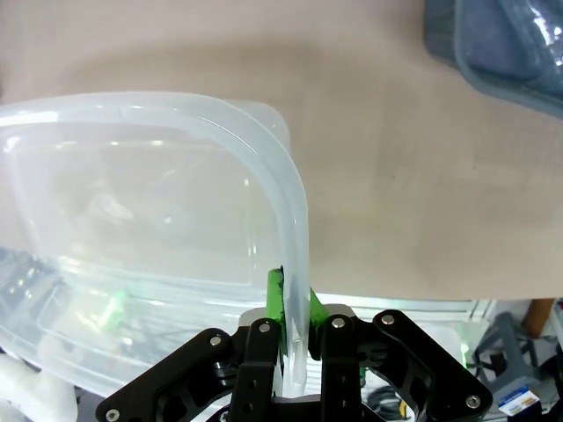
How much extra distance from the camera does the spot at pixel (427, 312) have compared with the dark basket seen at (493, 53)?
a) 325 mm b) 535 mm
a)
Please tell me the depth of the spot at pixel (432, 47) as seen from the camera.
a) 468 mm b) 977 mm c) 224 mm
c)
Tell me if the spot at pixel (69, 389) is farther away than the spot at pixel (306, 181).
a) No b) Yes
b)
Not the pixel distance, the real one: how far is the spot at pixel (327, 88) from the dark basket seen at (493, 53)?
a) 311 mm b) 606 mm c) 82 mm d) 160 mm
d)
